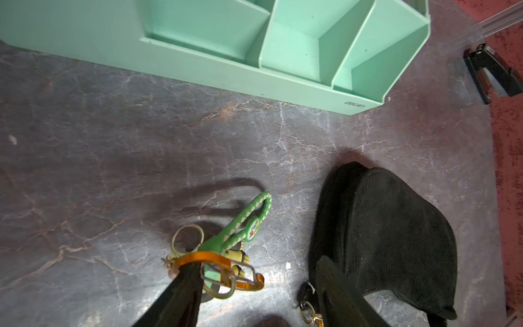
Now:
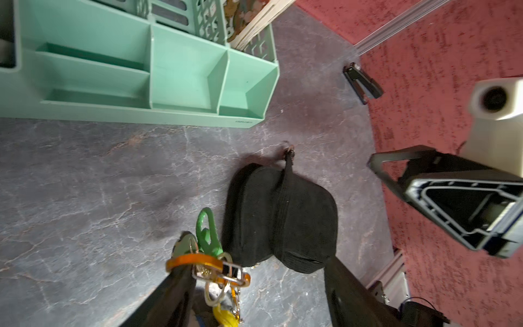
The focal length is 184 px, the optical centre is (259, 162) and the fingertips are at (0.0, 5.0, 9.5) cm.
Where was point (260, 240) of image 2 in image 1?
[364, 270]
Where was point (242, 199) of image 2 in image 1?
[349, 210]
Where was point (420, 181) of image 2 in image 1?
out of view
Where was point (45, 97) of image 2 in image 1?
[145, 34]
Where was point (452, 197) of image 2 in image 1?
out of view
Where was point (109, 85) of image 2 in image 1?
[213, 33]
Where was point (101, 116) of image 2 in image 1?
[198, 74]
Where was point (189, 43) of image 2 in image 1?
out of view
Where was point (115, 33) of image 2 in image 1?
out of view
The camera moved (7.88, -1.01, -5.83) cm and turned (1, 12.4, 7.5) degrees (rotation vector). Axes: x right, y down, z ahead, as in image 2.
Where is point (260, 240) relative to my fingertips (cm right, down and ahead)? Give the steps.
Match in image 1: (364, 270)
Lens distortion: small
With the camera's turn undone = (364, 270) rotated by (-1, -12.4, -7.5) degrees = (329, 253)
Disparity in x = 329 - 260 = 69 px
Pixels from centre = 329 - 259 = 70 px
Depth = (focal length * move right - pixels from centre * move ahead) / disparity = (184 * 7.88 - 70 * (-5.83)) / 69 = (1449.92 - (-408.1)) / 69 = 1858.02 / 69 = 26.9 cm
Right of the camera ≈ 0.1 cm
Down from the camera ≈ 10.8 cm
Offset = (right, down, depth) - fingertips = (0.1, 10.8, 26.9) - (0.0, 5.0, 9.5) = (0.1, 5.8, 17.4) cm
Would the fingertips close on that exact spot? no
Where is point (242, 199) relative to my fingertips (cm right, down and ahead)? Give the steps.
Match in image 1: (349, 210)
Lens distortion: small
With the camera's turn undone = (349, 210) rotated by (-1, -12.4, -7.5) degrees = (309, 201)
Disparity in x = 309 - 242 = 67 px
Pixels from centre = 309 - 259 = 50 px
Depth = (focal length * move right - pixels from centre * move ahead) / disparity = (184 * 7.88 - 50 * (-5.83)) / 67 = (1449.92 - (-291.5)) / 67 = 1741.42 / 67 = 26.0 cm
Right of the camera ≈ -2.5 cm
Down from the camera ≈ 5.0 cm
Offset = (right, down, depth) - fingertips = (-2.5, 5.0, 26.0) - (0.0, 5.0, 9.5) = (-2.5, 0.0, 16.5) cm
Would the fingertips close on that exact spot? no
